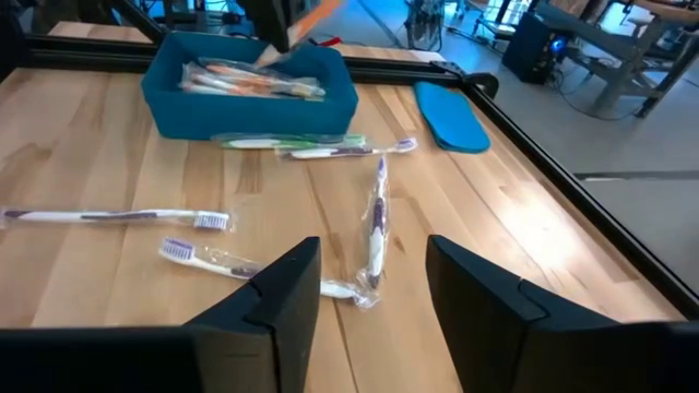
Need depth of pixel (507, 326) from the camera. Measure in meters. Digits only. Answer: 0.064
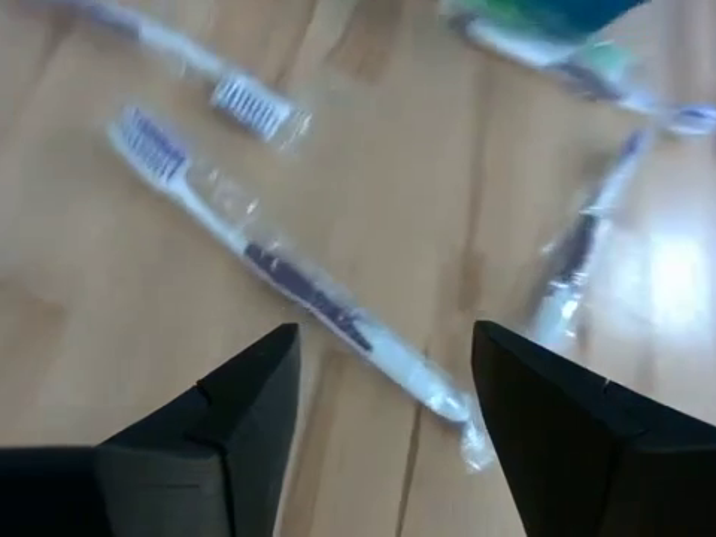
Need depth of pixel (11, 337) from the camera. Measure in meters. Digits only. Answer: 0.152
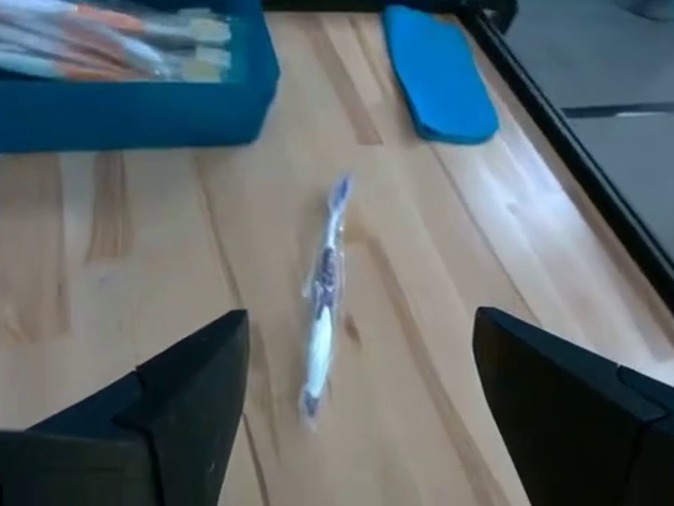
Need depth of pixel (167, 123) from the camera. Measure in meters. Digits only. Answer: 0.349
